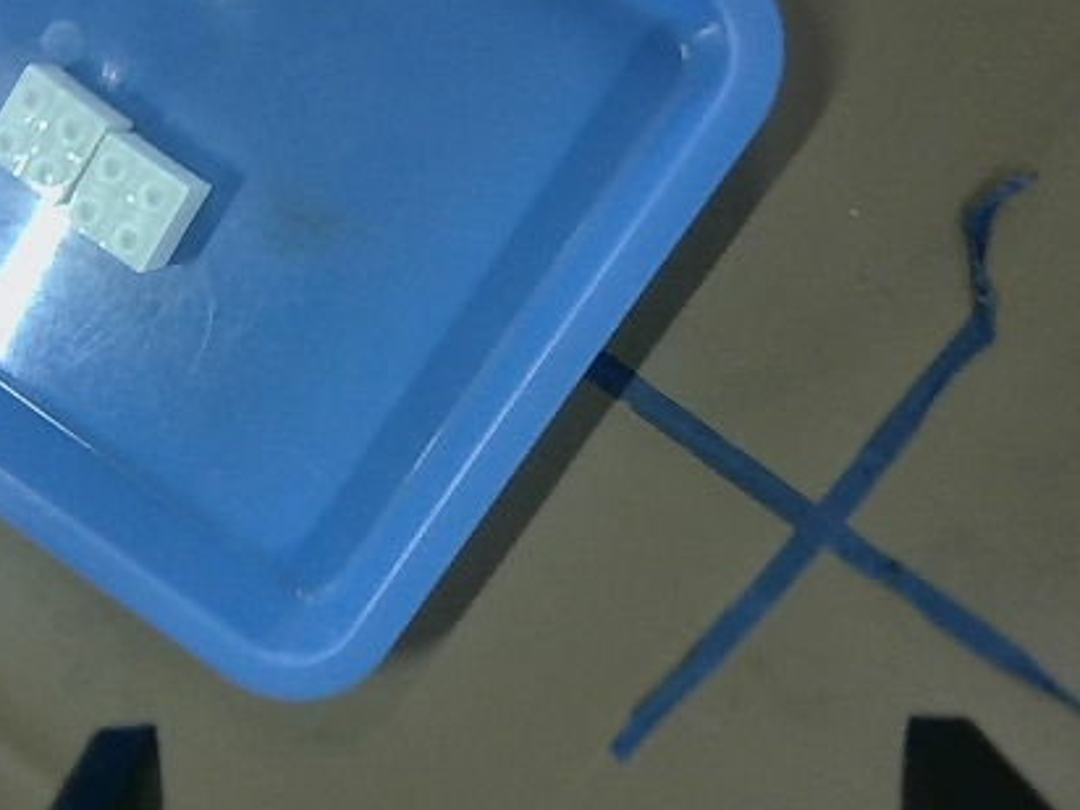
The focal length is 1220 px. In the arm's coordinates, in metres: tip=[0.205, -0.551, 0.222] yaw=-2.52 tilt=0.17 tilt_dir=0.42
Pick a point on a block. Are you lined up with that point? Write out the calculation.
Block: pixel (135, 203)
Spot straight below the gripper: (595, 435)
Gap right in the image ~ -0.141 m
Gap up in the image ~ 0.075 m
Image right, in the arm's axes = (cos(yaw), sin(yaw)) = (cos(-2.52), sin(-2.52)) = (-0.813, -0.582)
Image up, in the arm's axes = (-sin(yaw), cos(yaw)) = (0.582, -0.813)
Move = gap right * image right + gap up * image up = -0.141 * (-0.813, -0.582) + 0.075 * (0.582, -0.813) = (0.158, 0.021) m
Target = tip + move = (0.205, -0.551) + (0.158, 0.021) = (0.363, -0.530) m
Length of the move = sqrt(0.158**2 + 0.021**2) = 0.159 m
Lined up (within 0.02 m)? 0.159 >= 0.02, so no
